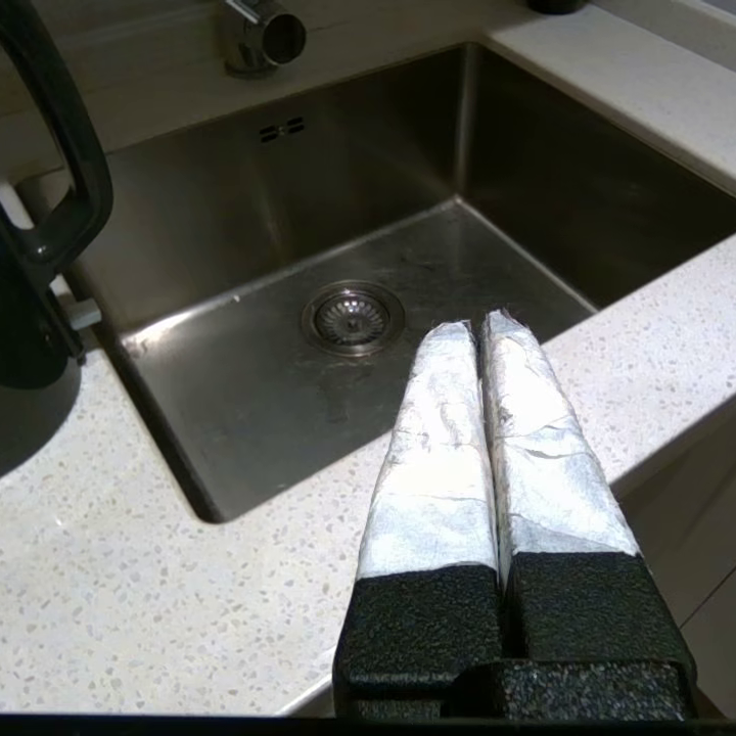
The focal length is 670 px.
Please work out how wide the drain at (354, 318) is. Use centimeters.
11.3 cm

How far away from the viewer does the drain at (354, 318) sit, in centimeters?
Around 74.7 cm.

